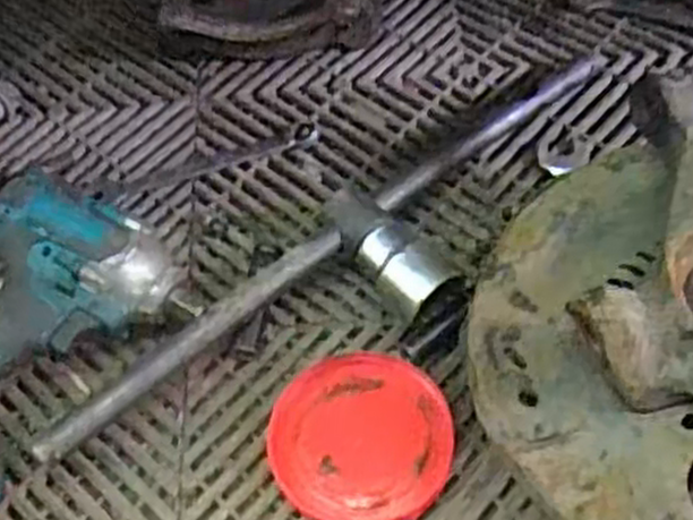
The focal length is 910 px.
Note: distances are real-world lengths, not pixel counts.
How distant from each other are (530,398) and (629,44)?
0.323 metres

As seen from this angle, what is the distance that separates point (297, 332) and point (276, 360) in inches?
0.87

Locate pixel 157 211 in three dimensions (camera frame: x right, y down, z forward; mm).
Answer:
(-127, -33, 609)

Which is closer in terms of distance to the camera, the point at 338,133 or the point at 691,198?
the point at 691,198

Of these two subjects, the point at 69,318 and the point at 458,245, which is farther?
the point at 458,245

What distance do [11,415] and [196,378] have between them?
0.113 metres

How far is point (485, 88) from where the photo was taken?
2.117ft

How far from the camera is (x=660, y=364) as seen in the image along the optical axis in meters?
0.410

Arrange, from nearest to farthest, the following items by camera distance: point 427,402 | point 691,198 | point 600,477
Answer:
point 600,477
point 691,198
point 427,402

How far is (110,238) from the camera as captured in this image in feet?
1.729

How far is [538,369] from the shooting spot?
0.453 m

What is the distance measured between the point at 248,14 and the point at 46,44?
17.8 centimetres

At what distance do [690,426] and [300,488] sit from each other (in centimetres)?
20.5

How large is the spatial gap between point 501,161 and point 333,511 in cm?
26.0

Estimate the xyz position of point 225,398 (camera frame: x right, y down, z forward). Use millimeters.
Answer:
(-72, 82, 540)

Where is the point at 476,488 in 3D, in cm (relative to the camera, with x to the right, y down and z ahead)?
(7.1, 12.5, 49.9)

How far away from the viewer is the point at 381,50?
67.4 centimetres

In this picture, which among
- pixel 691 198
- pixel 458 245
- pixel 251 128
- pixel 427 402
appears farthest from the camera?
pixel 251 128

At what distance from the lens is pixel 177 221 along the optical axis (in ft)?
1.987

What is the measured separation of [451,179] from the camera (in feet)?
2.000

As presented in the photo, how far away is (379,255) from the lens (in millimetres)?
538

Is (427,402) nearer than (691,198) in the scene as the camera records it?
No

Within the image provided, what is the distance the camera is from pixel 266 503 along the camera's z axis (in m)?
0.504
